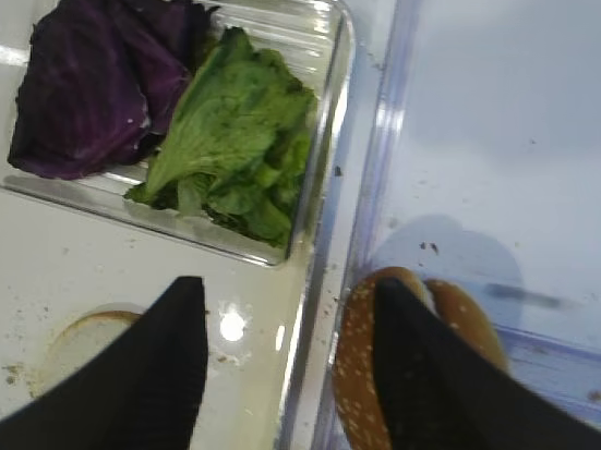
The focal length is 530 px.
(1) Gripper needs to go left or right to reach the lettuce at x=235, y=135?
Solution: left
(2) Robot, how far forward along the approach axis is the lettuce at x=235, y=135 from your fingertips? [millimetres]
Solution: 166 millimetres
